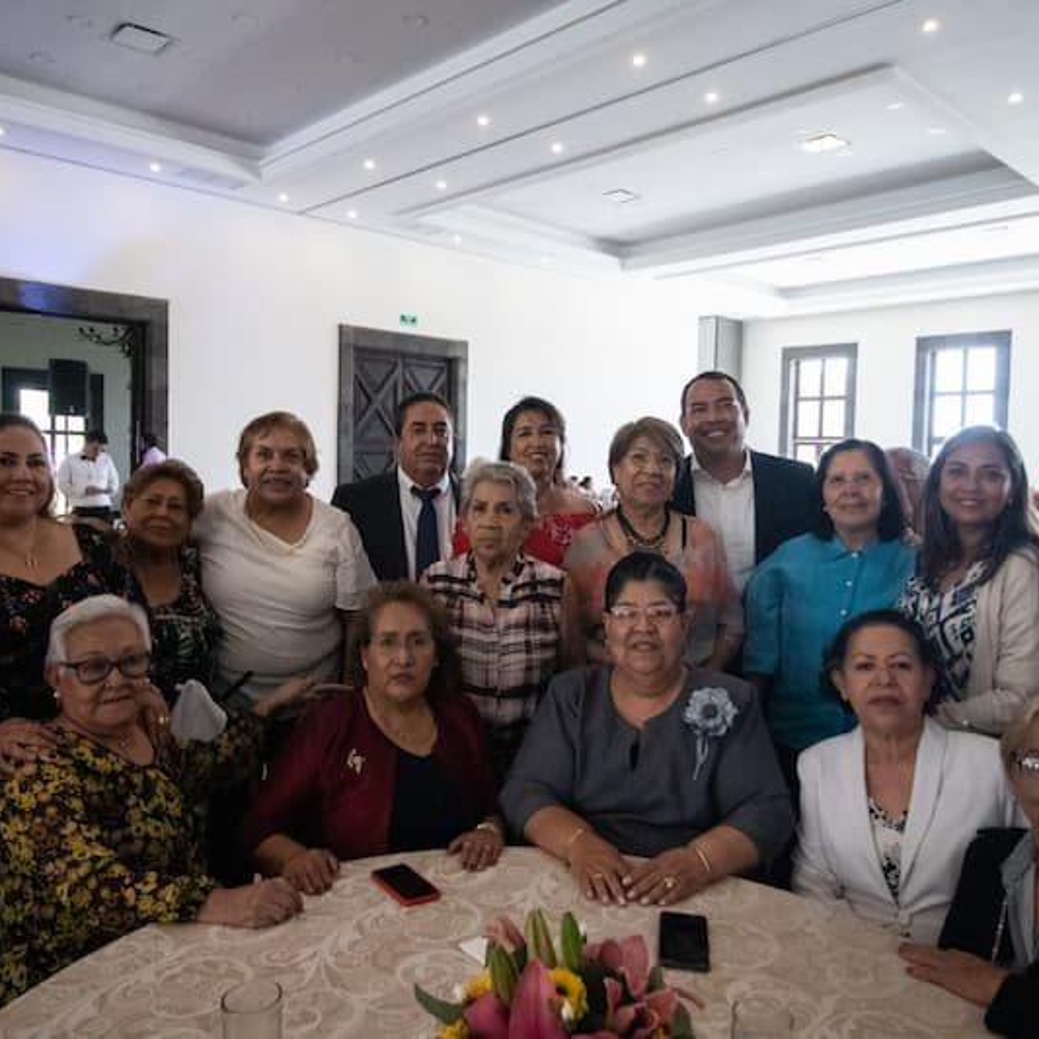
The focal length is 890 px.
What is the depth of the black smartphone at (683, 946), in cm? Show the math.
Opposite edges: (683, 912), (683, 971)
Real size across the view ≈ 9.9 cm
Size in pixels = 971 - 912 = 59 px
Distance from the camera = focal length × real size / size in pixels = 890 × 9.9 / 59 = 149.3 cm
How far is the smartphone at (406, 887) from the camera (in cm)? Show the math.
Opposite edges: (381, 866), (428, 903)
Real size across the view ≈ 11.2 cm
Size in pixels = √((428 - 381)² + (903 - 866)²) = 60 px
Distance from the camera = focal length × real size / size in pixels = 890 × 11.2 / 60 = 166.1 cm
